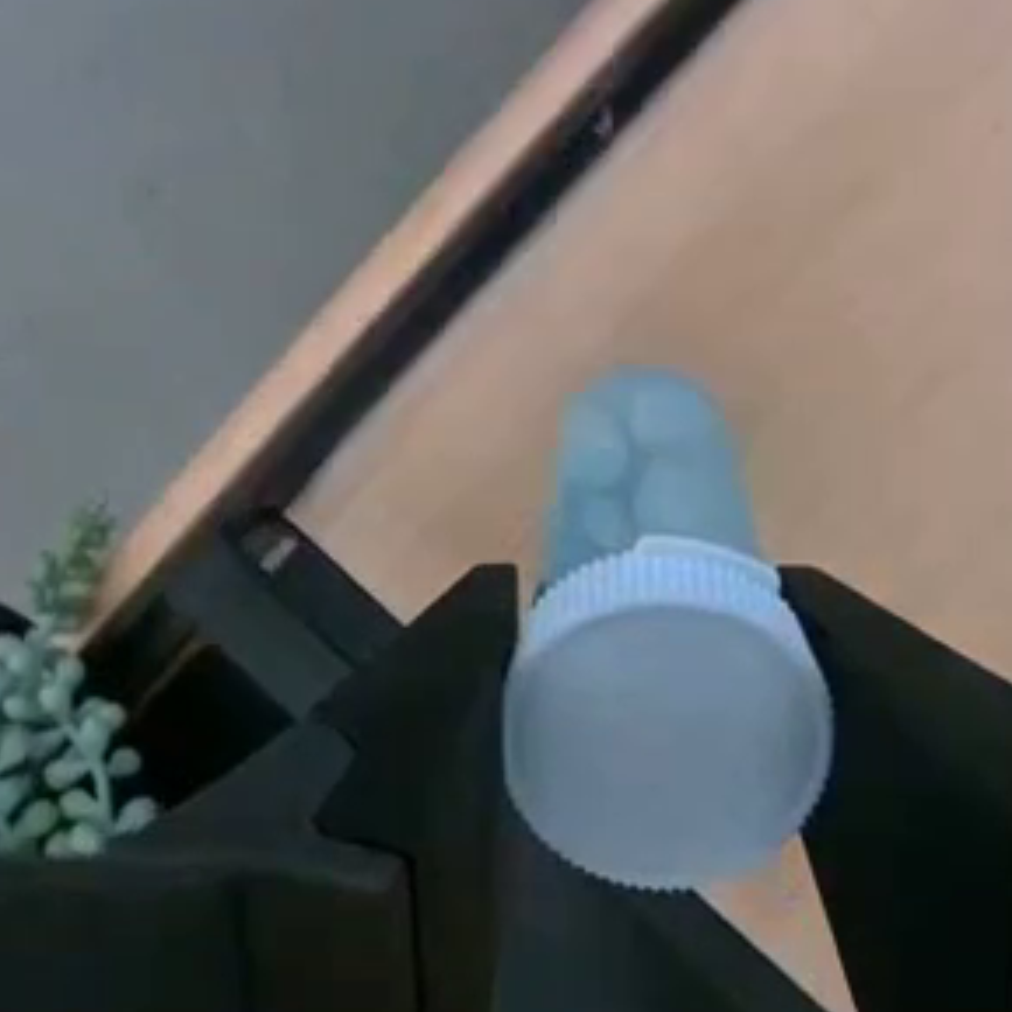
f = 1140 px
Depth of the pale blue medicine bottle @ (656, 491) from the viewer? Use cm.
11.9 cm
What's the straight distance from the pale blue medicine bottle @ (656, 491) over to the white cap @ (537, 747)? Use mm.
40 mm
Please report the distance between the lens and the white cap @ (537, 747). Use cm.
8.4 cm
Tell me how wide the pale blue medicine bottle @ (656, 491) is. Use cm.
2.1 cm
